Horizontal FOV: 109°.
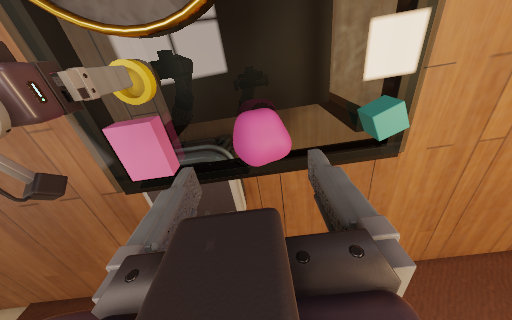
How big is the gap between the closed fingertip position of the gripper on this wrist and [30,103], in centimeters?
20.0

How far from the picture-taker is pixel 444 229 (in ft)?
4.261

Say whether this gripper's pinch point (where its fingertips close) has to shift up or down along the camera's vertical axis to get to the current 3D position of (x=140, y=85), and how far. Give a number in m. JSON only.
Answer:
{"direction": "up", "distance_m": 0.160}

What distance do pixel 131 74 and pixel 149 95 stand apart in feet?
0.179

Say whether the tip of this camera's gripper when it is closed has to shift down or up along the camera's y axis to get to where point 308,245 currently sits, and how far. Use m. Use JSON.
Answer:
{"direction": "down", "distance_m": 0.020}

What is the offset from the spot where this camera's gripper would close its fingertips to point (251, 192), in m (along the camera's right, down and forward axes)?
(-0.023, 0.182, 0.932)

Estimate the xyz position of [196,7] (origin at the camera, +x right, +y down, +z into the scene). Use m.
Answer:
(-0.095, -0.243, 0.293)

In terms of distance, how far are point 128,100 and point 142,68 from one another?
0.232ft

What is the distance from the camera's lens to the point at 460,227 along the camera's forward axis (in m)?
1.292

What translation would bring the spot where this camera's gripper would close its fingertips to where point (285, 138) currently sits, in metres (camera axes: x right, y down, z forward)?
(0.060, -0.051, 0.193)

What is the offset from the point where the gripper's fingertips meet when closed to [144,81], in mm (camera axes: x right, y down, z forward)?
(-206, -158, 189)

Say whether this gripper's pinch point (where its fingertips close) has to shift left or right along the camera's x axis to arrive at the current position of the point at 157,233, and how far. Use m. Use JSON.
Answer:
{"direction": "left", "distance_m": 0.048}

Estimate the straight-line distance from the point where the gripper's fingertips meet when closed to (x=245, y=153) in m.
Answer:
0.202

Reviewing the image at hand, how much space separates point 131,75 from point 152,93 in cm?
5.2

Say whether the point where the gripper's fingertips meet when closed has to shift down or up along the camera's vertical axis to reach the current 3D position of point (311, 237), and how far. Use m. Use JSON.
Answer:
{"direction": "down", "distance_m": 0.018}

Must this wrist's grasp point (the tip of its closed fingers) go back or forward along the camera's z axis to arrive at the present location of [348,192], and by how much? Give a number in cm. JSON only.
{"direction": "back", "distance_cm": 5.9}

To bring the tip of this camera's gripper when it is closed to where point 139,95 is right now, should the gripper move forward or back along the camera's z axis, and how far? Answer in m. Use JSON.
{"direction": "forward", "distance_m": 0.222}

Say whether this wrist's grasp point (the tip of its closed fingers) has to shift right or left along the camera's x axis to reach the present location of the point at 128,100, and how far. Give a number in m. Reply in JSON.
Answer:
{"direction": "left", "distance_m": 0.247}

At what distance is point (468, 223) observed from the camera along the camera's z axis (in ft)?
4.178

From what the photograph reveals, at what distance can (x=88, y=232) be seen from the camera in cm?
122.6
